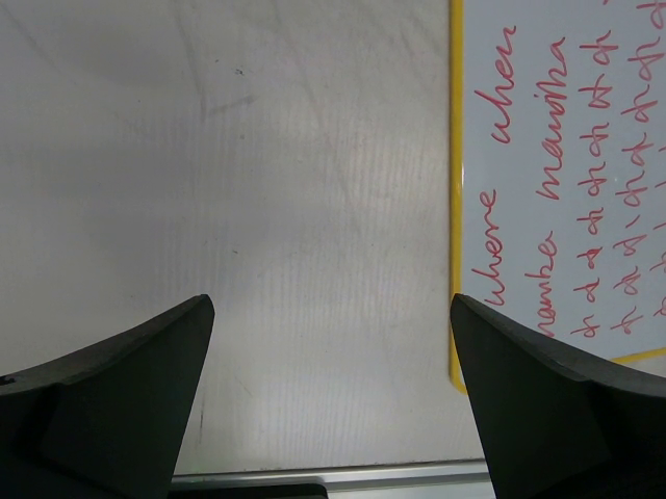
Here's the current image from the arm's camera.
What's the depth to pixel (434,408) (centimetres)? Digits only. 30.1
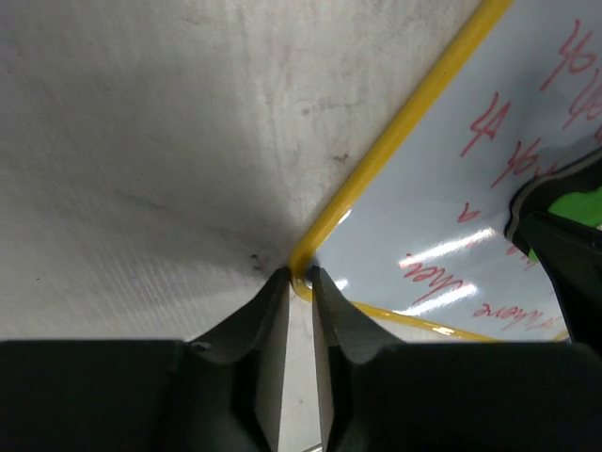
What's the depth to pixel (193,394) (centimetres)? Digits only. 3.8
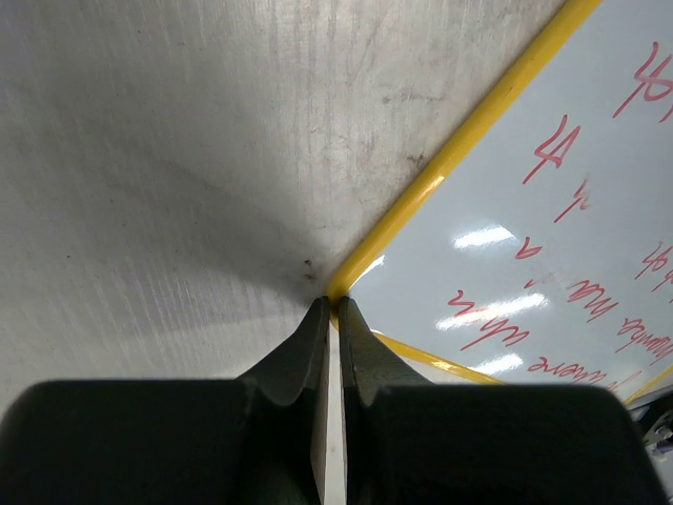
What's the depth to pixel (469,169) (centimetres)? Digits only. 13.1
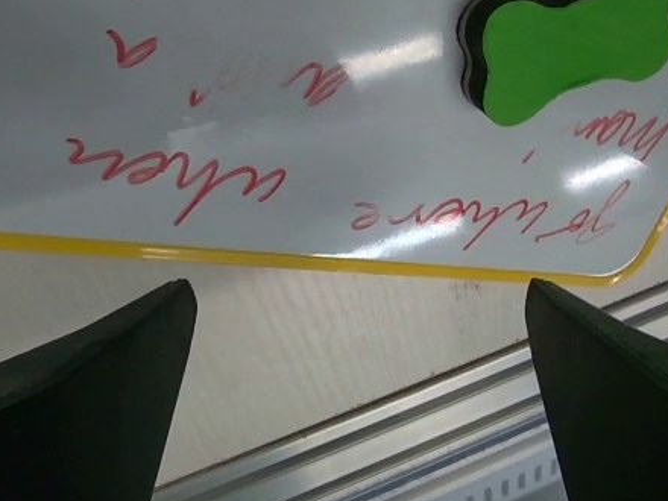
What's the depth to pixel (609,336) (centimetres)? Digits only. 10.0
